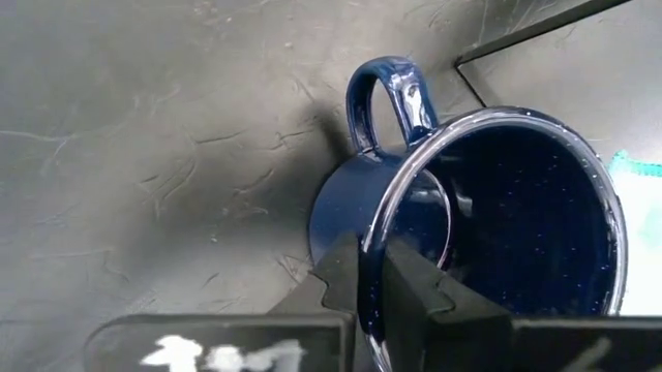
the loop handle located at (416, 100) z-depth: 115 mm.
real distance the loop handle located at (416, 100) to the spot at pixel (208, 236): 115 mm.
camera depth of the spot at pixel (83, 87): 140 mm.
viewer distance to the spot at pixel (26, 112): 134 mm.
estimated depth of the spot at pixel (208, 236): 163 mm.
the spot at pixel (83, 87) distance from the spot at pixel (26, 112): 23 mm.
